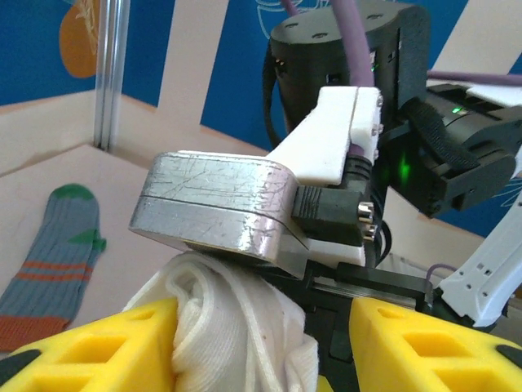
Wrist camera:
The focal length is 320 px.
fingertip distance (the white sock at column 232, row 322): 1.9 centimeters
